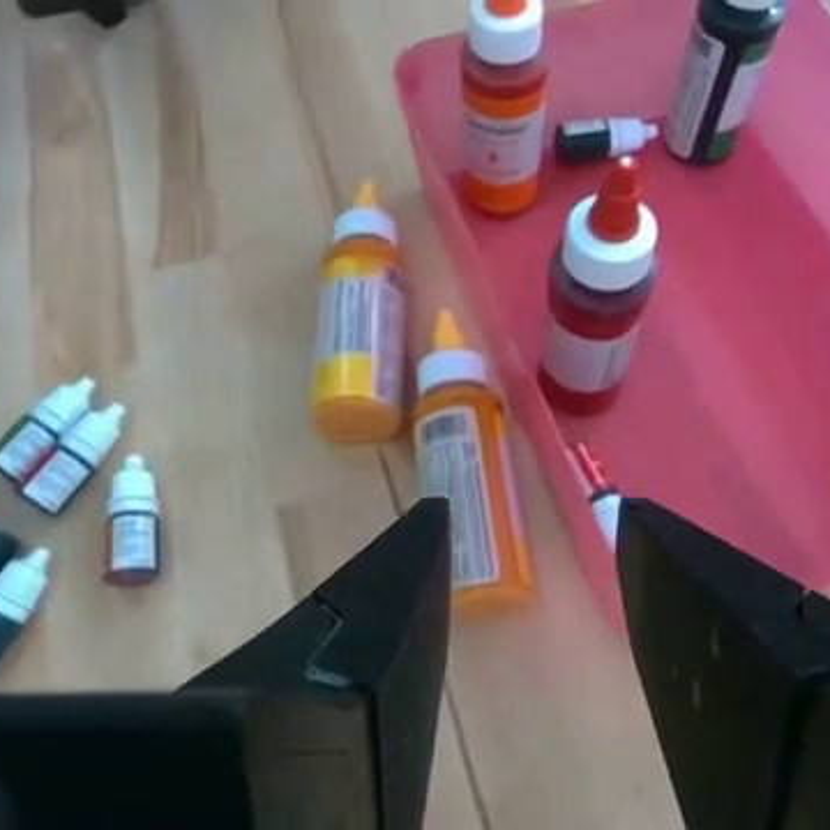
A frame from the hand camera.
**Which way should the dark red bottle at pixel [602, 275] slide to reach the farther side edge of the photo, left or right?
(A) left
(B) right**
A

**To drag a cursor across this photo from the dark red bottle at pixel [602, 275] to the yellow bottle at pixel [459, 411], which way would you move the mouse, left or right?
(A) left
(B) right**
A

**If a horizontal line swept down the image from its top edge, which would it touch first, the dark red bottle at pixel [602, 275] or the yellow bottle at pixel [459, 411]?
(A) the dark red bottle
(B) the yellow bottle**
A

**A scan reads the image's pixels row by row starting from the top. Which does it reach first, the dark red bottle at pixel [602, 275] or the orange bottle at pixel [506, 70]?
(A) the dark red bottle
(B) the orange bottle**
B

